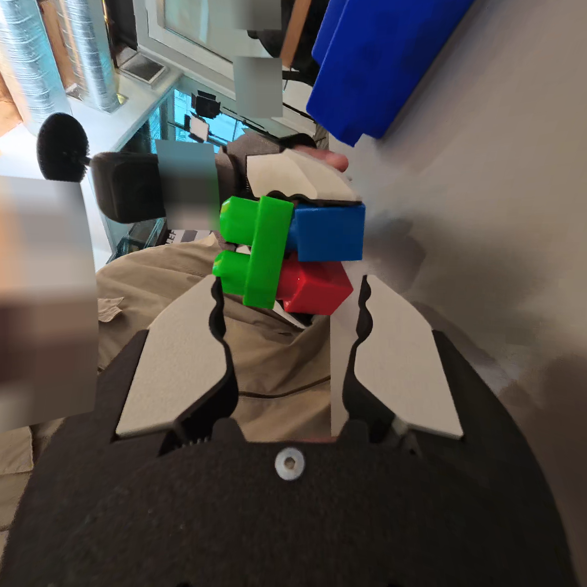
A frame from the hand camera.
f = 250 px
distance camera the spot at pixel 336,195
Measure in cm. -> About 12.7 cm from the camera.
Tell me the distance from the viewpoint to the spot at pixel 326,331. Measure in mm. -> Maybe 491 mm.
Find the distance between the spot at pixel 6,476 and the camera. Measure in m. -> Somewhere near 0.273 m.
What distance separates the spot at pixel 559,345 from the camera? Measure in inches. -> I'd estimate 4.1 in.
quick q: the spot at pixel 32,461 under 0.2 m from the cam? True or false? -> false
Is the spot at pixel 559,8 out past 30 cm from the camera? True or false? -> false
